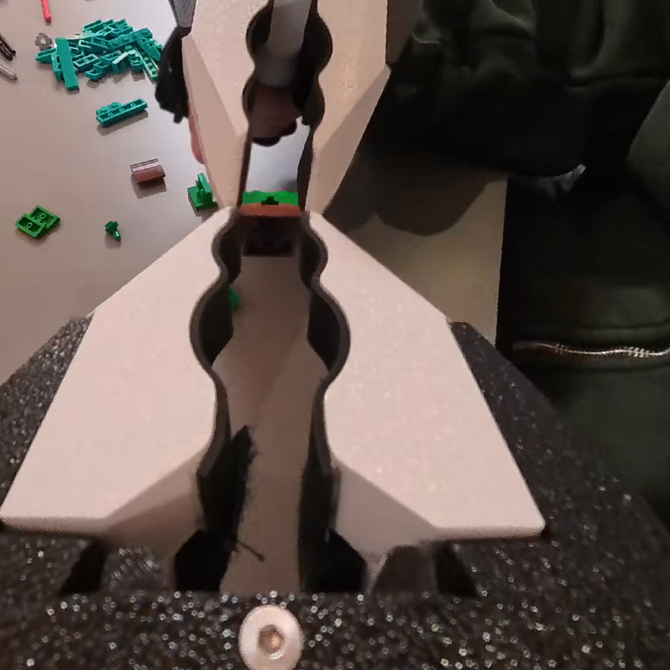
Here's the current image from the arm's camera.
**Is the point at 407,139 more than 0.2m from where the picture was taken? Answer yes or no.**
yes

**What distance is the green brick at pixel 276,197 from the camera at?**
0.144m

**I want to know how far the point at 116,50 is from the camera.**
0.338m

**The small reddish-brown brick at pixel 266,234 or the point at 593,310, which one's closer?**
the small reddish-brown brick at pixel 266,234

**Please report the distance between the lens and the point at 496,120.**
0.304m

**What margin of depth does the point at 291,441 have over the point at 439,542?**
0.147m

